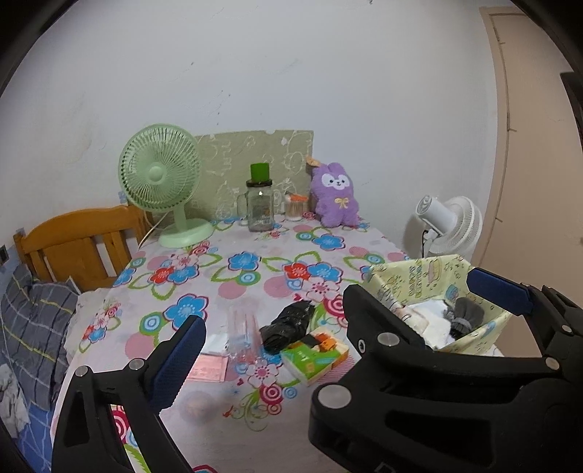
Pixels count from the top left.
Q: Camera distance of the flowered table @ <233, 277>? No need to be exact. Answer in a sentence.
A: The camera sees the flowered table @ <233, 277> at a depth of 43 centimeters.
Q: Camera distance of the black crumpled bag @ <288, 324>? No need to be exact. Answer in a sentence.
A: The camera sees the black crumpled bag @ <288, 324> at a depth of 28 centimeters.
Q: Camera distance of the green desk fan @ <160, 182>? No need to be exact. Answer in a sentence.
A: The camera sees the green desk fan @ <160, 182> at a depth of 42 centimeters.
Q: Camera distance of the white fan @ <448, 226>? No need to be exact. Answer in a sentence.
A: The camera sees the white fan @ <448, 226> at a depth of 70 centimeters.
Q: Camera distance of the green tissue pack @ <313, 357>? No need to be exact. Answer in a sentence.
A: The camera sees the green tissue pack @ <313, 357> at a depth of 25 centimeters.
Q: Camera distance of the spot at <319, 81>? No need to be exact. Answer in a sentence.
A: The camera sees the spot at <319, 81> at a depth of 56 centimeters.
